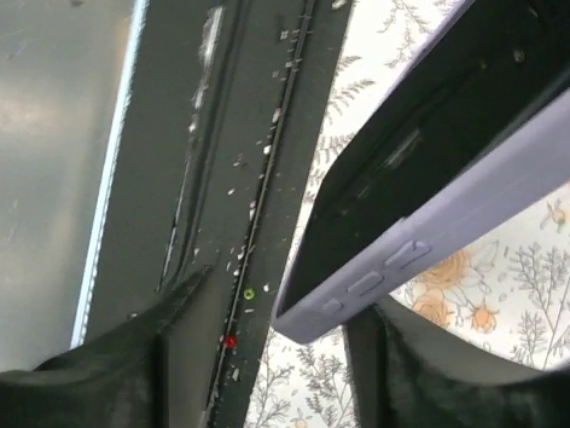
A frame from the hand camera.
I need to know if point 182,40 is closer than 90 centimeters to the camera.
yes
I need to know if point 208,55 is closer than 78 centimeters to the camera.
yes
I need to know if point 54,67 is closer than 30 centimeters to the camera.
no
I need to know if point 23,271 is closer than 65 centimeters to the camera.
yes
